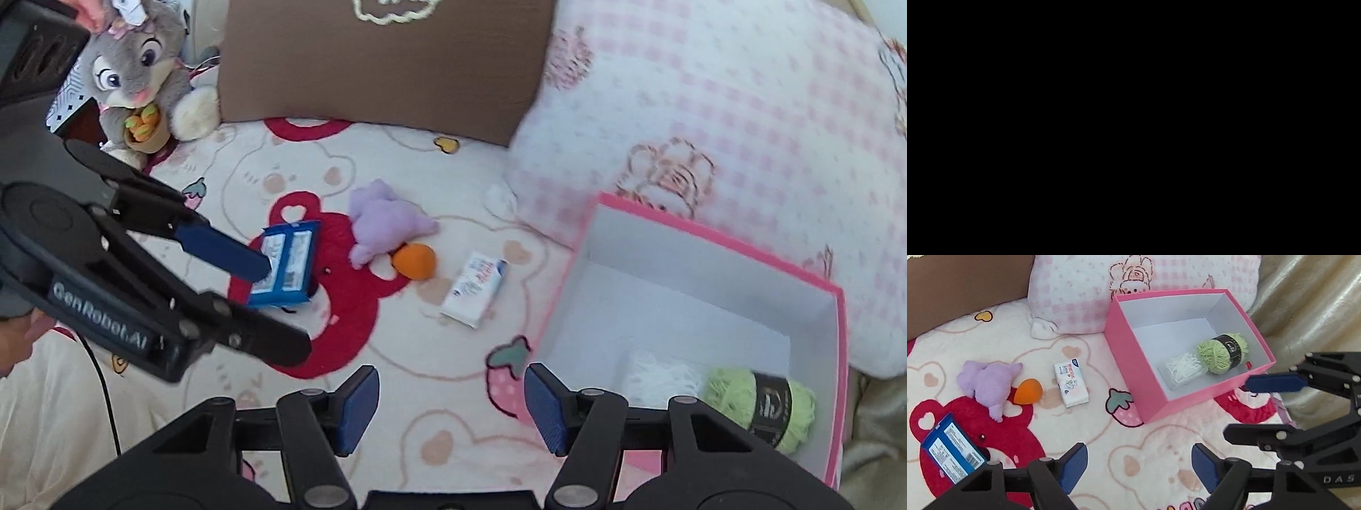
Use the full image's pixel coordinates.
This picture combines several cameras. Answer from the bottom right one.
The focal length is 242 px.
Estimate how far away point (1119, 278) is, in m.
0.426
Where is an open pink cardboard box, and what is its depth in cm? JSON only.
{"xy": [1125, 360], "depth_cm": 41.7}
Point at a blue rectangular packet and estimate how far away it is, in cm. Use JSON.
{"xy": [953, 449], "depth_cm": 28.8}
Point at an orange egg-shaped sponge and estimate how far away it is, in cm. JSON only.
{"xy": [1029, 392], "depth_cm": 36.3}
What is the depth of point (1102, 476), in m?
0.364
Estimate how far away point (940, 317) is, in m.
0.345
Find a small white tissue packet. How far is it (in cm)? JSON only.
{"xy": [1071, 385], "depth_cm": 40.0}
